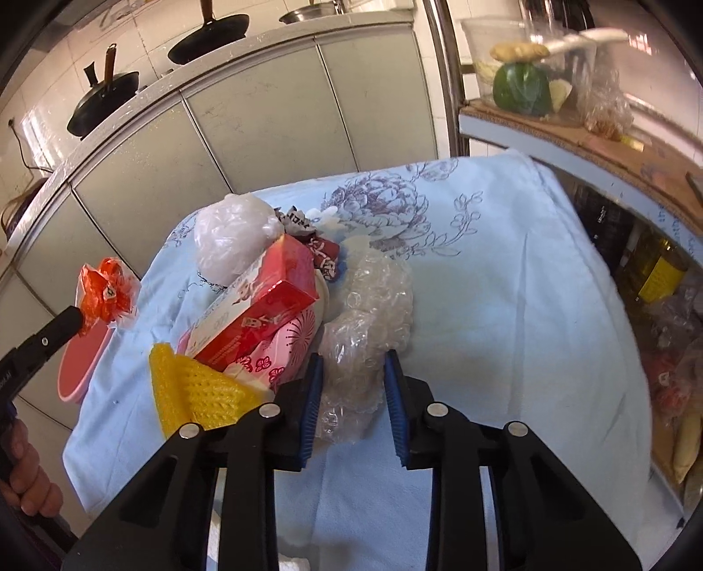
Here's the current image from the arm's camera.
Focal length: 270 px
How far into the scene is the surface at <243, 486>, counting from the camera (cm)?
Roughly 4.7 cm.
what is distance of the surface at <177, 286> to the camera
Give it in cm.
The camera is 27.1 cm from the surface at <177, 286>.
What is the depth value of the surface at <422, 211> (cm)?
That's 23.8 cm.
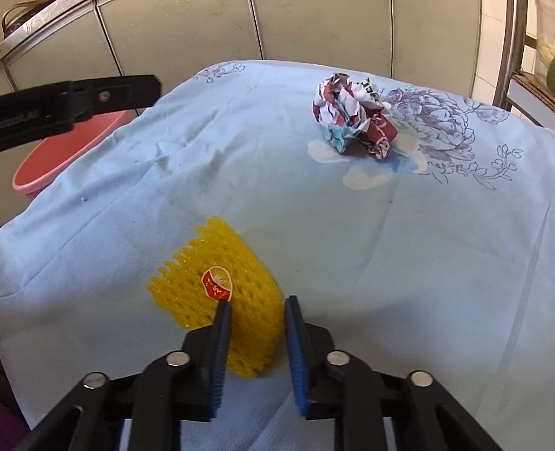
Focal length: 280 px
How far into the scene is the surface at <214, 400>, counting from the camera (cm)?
Roughly 6.6 cm.
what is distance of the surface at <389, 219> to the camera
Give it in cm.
The camera is 16.5 cm from the surface at <389, 219>.
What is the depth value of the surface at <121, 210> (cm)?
That's 19.9 cm.
